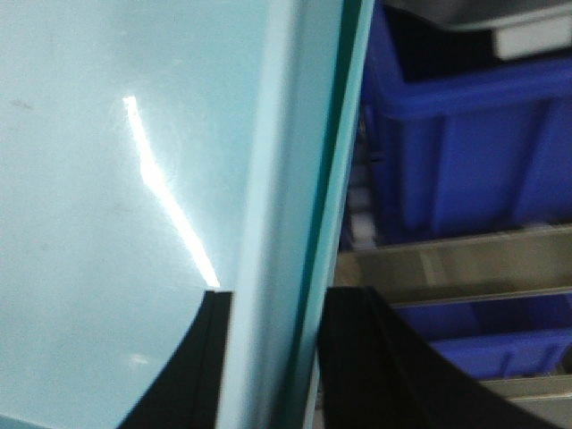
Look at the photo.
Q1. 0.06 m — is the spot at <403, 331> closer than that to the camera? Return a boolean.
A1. false

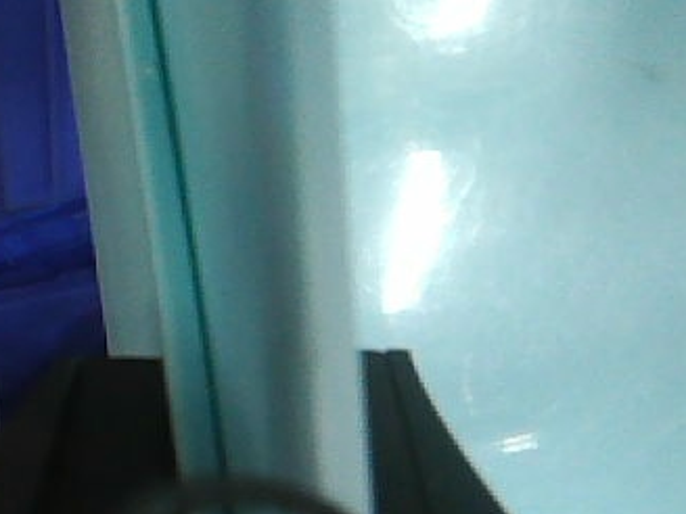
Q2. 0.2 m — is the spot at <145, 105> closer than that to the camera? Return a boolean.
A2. true

